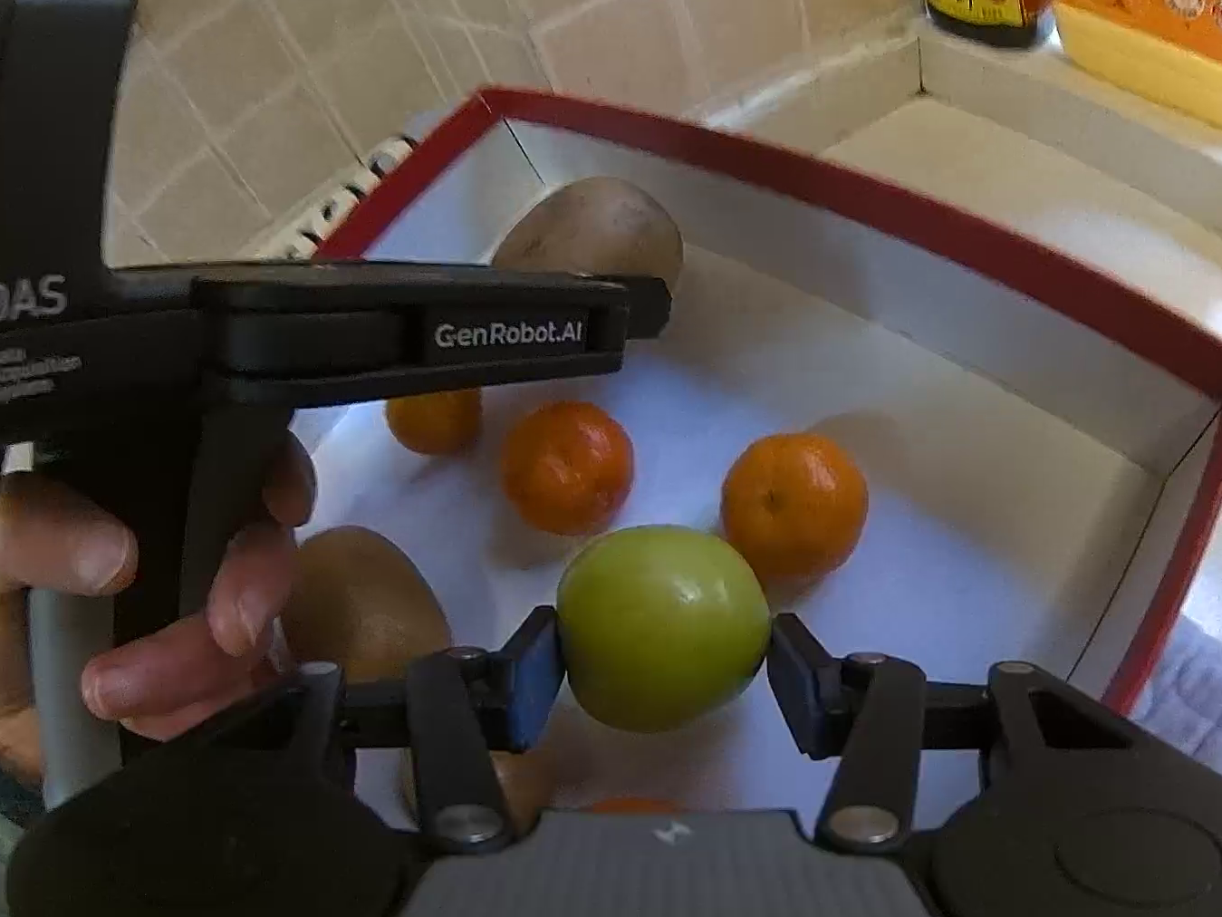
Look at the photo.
[request] Tell me how wide the green apple at (663,607) is. Use cm. Format: JSON
[reply] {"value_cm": 3.6}
[request] The small orange fruit at (431,423) to the green apple at (663,607), how far? Use cm. Format: JSON
[reply] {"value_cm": 14.8}
